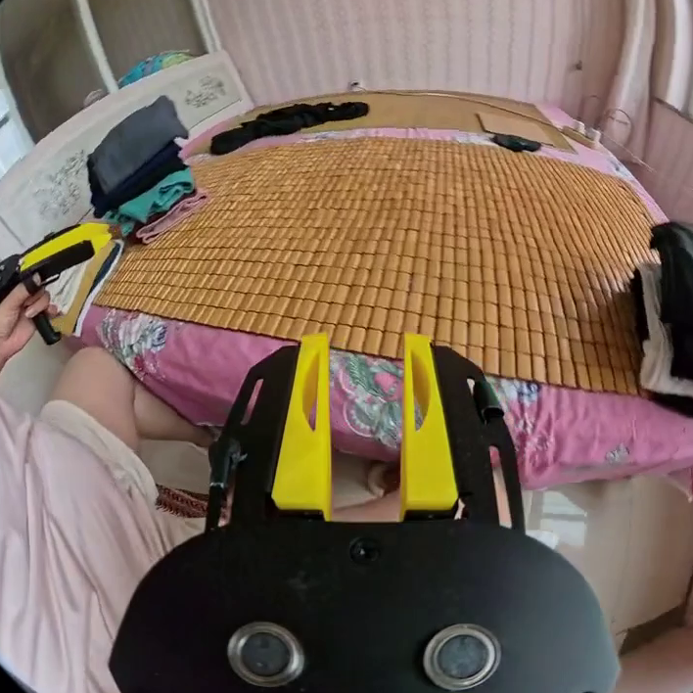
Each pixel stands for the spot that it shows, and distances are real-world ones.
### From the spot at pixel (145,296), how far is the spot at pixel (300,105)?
128.1cm

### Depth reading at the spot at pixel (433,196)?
61.0cm

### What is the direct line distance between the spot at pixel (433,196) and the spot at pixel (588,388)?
55.7cm

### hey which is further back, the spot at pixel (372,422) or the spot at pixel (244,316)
the spot at pixel (244,316)

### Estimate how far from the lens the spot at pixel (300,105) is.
111.0cm

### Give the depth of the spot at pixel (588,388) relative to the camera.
32.6cm

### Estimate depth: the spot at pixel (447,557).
4.2cm

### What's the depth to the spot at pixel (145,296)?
59.2cm

